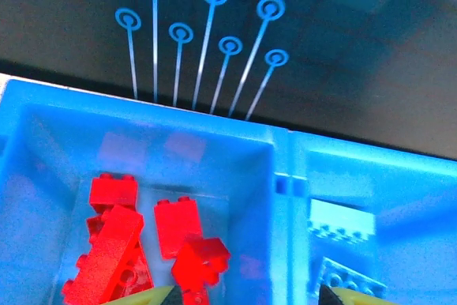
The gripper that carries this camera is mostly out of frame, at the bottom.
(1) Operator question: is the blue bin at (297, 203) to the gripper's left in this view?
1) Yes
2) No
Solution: 2
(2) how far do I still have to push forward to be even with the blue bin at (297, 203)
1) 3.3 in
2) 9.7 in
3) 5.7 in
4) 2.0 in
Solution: 1
